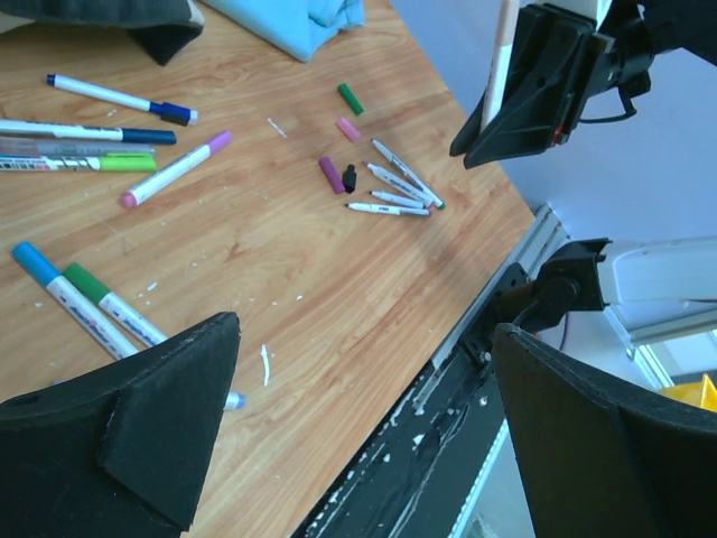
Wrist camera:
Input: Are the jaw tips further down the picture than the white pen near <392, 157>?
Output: Yes
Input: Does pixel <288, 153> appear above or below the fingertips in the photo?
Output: Above
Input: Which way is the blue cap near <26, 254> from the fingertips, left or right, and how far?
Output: 22.1 cm left
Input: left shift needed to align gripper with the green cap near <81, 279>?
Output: Yes
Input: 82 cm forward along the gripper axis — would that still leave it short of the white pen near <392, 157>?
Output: No
